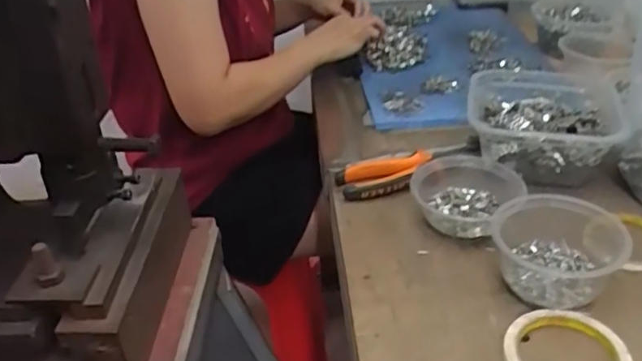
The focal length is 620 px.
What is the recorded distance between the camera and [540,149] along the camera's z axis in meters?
0.66

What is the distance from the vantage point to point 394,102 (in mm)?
849

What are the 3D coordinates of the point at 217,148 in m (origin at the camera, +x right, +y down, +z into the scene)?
(-0.150, -0.047, 0.917)

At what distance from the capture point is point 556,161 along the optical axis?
0.67 m

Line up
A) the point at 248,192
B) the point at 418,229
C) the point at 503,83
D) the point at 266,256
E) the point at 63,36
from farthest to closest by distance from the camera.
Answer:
1. the point at 266,256
2. the point at 248,192
3. the point at 503,83
4. the point at 418,229
5. the point at 63,36

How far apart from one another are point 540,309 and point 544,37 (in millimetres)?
616

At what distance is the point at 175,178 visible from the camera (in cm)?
65.9

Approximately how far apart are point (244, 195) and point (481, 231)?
0.41 meters

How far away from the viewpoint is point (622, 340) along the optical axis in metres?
0.50

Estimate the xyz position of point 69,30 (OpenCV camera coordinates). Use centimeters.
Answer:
(-18.7, -11.2, 47.6)

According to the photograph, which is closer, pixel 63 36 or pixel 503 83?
pixel 63 36

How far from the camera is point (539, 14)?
3.459ft

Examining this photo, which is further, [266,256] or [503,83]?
[266,256]

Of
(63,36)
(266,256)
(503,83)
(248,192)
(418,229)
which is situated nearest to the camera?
(63,36)

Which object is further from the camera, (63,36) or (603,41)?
(603,41)

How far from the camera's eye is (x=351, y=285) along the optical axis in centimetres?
56.7

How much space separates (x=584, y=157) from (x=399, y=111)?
0.894 feet

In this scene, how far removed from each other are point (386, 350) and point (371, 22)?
0.61m

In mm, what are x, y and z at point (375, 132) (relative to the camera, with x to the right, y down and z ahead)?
(73, -64, 821)

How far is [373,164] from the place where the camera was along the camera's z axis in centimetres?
71.4

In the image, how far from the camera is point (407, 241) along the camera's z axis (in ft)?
2.03

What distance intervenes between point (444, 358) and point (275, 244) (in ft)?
1.69
